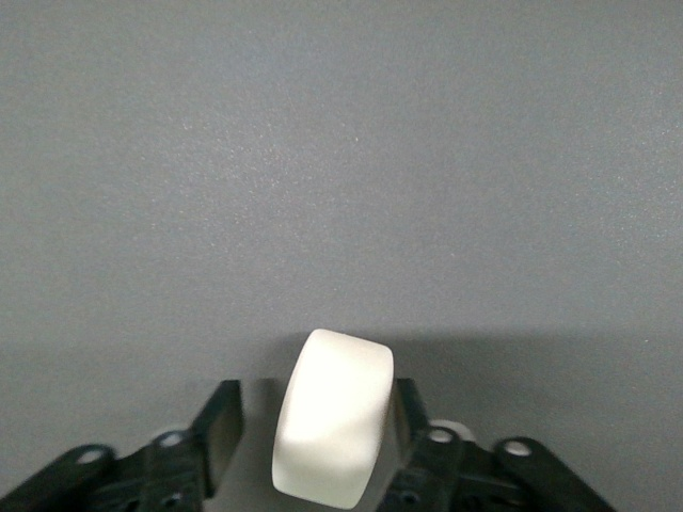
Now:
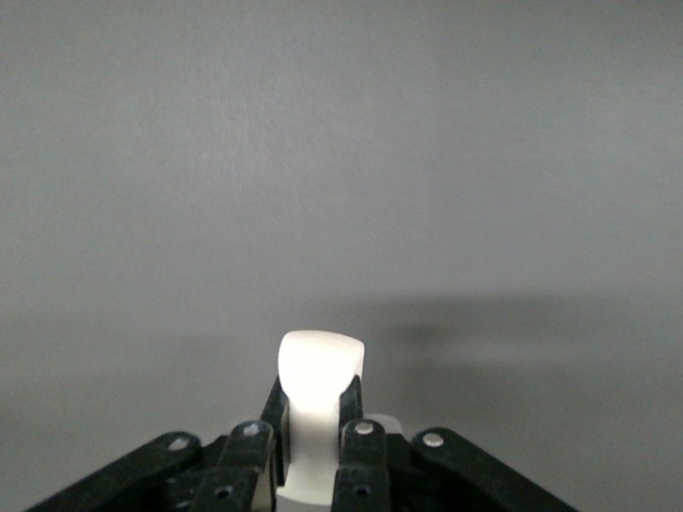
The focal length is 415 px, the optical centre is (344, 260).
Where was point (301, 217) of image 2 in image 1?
[341, 231]
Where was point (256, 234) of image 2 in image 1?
[265, 258]
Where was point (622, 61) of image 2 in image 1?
out of view
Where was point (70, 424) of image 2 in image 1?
out of view
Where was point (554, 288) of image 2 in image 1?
out of view
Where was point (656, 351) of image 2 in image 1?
out of view
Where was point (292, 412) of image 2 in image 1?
moved
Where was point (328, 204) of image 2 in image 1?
[386, 211]
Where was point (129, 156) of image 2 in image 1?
[65, 129]
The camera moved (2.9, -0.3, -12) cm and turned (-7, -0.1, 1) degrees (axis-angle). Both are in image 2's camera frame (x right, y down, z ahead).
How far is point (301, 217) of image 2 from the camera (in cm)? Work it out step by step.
Same point in image 1: (341, 231)
Lens distortion: small
Corrected for the turn = (341, 231) rotated by (7, 0.1, -1) degrees = (341, 179)
Shift in x = 341 - 301 = 40 px
Pixels from centre = 341 - 344 = -3 px
Depth = (focal length * move right - pixels from centre * move ahead) / shift = (415 * 2.9 - (-3) * (-12)) / 40 = (1203.5 - 36) / 40 = 1167.5 / 40 = 29.2 cm
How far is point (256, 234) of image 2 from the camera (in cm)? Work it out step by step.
Same point in image 1: (265, 258)
Lens distortion: small
Corrected for the turn = (265, 258) rotated by (7, 0.1, -1) degrees = (265, 208)
Shift in y = 208 - 234 = -26 px
Pixels from centre = 208 - 260 = -52 px
Depth = (focal length * move down - pixels from centre * move ahead) / shift = (415 * (-0.3) - (-52) * (-12)) / (-26) = (-124.5 - 624) / (-26) = -748.5 / (-26) = 28.8 cm
